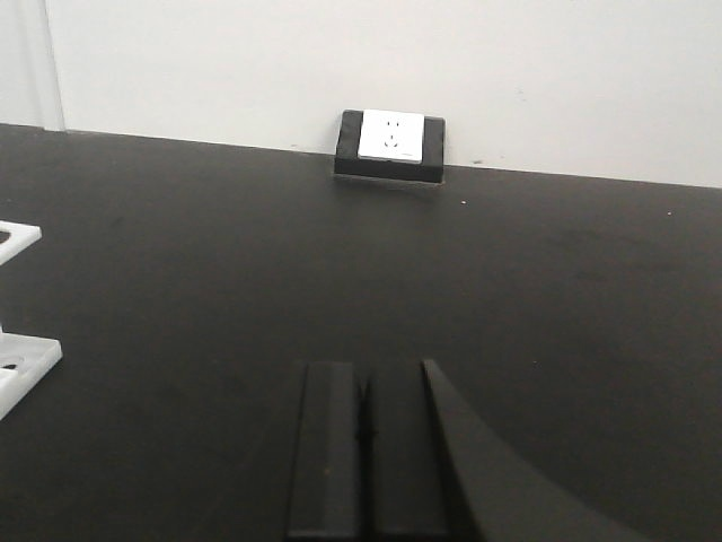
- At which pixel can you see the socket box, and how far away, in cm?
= (x=389, y=141), 76.5 cm
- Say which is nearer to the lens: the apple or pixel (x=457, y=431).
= no apple visible
